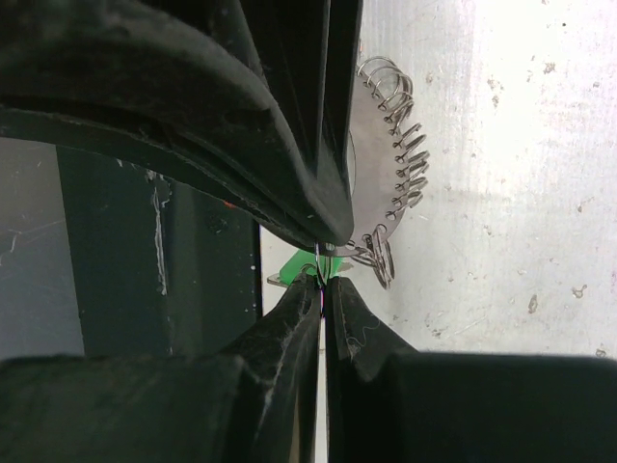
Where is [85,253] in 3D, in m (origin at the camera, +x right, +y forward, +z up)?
(-0.150, 0.289, -0.015)

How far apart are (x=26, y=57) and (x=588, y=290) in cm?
24.9

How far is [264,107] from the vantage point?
71 mm

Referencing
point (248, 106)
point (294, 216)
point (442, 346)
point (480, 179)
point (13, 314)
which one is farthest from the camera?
point (13, 314)

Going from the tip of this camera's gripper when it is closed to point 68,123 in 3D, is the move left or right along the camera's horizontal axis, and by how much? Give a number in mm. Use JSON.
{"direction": "left", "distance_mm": 44}

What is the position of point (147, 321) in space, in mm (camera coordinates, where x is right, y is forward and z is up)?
(-108, 289, -61)

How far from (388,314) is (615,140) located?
5.80 inches

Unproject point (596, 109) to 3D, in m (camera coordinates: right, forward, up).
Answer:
(0.139, 0.193, 0.059)

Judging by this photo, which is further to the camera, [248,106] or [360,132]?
[360,132]

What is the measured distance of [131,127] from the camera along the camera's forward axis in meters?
0.076

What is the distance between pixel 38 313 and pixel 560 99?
0.361 m

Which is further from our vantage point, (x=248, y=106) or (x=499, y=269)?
(x=499, y=269)

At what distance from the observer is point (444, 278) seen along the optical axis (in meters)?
0.230

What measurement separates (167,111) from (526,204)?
199 mm

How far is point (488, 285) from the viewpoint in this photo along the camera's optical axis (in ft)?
0.738

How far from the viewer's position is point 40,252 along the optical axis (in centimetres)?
29.9

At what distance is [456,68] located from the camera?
0.675ft

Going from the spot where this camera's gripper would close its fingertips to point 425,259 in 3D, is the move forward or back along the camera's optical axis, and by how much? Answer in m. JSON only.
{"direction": "forward", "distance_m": 0.082}

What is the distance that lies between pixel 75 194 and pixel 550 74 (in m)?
0.287

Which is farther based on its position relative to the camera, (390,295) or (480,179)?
(390,295)

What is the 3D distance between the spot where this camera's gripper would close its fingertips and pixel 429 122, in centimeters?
11.5

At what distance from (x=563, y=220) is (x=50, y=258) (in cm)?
32.4

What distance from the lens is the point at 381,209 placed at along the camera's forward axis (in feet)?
0.751

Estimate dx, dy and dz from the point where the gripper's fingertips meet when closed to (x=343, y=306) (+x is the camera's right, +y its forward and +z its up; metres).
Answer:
(0.004, -0.042, -0.001)

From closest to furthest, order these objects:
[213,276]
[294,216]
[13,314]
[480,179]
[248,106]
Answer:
[248,106] → [294,216] → [480,179] → [213,276] → [13,314]

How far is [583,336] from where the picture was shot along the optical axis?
0.713ft

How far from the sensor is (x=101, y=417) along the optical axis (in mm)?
32
